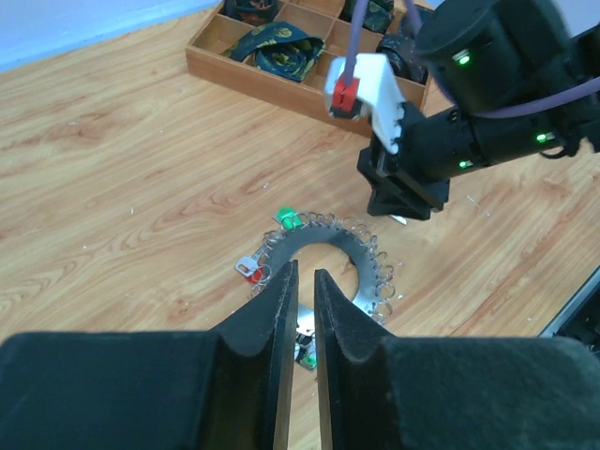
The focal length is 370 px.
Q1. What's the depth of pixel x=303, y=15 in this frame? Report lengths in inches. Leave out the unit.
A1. 23.3

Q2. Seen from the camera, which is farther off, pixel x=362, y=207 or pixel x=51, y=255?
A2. pixel x=362, y=207

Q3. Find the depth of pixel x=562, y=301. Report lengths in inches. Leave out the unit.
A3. 18.3

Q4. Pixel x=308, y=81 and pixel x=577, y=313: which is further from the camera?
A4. pixel x=308, y=81

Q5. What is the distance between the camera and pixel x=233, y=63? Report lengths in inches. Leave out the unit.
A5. 19.9

